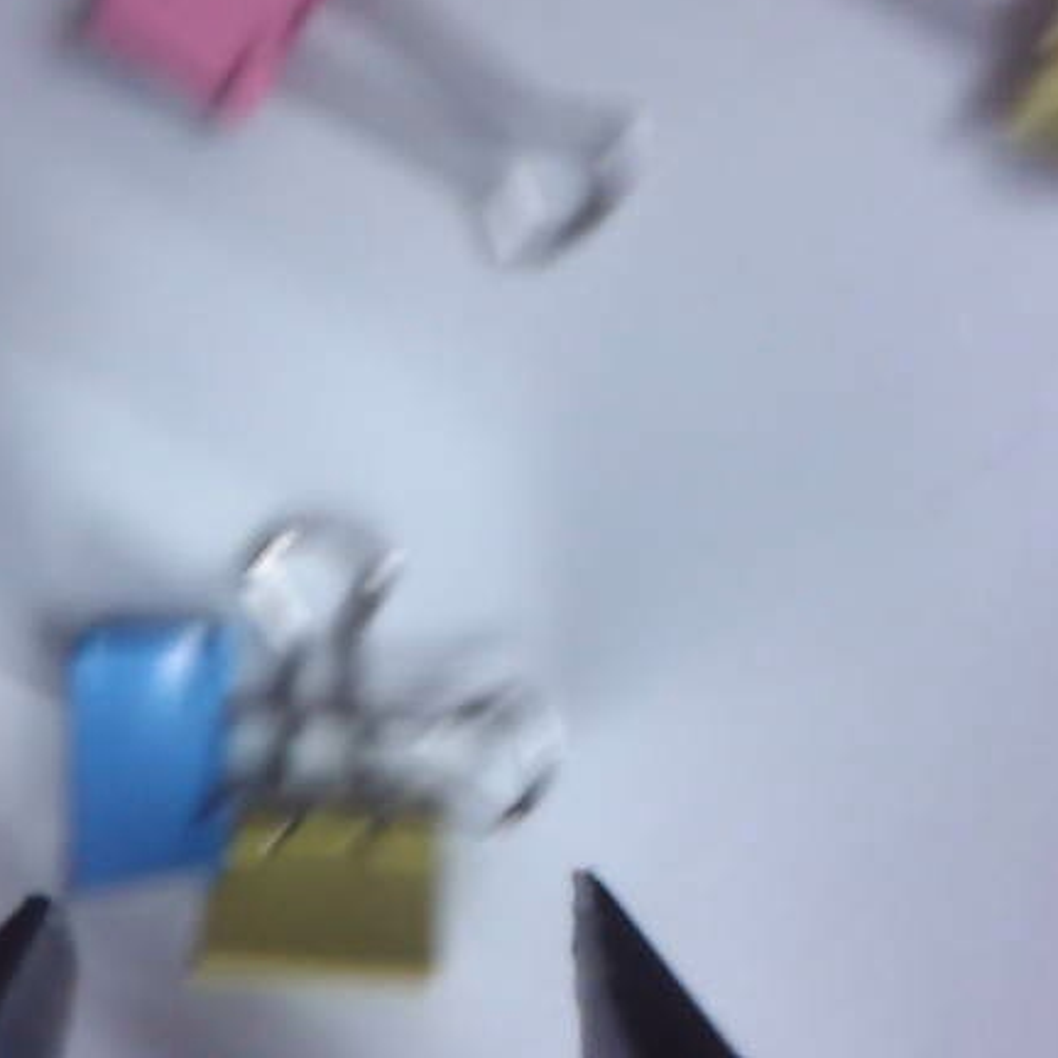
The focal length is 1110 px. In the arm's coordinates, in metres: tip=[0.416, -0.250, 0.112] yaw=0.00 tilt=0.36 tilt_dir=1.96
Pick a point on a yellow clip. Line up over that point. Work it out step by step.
Yellow clip: pixel (324, 892)
Going straight down, the gripper lands at: (372, 784)
Gap right in the picture ≈ -0.003 m
Gap up in the picture ≈ -0.010 m
Picture right, in the arm's axes = (cos(yaw), sin(yaw)) = (cos(0.00), sin(0.00)) = (1.000, 0.000)
Picture up, in the arm's axes = (-sin(yaw), cos(yaw)) = (0.000, 1.000)
Move = gap right × picture right + gap up × picture up = -0.003 × (1.000, 0.000) + (-0.010) × (0.000, 1.000) = (-0.003, -0.010) m
New position = tip + move = (0.416, -0.250) + (-0.003, -0.010) = (0.413, -0.260) m
Length of the move = √((-0.003)² + (-0.010)²) = 0.010 m
Lined up before moving (within 0.02 m)? 0.010 < 0.02, so yes
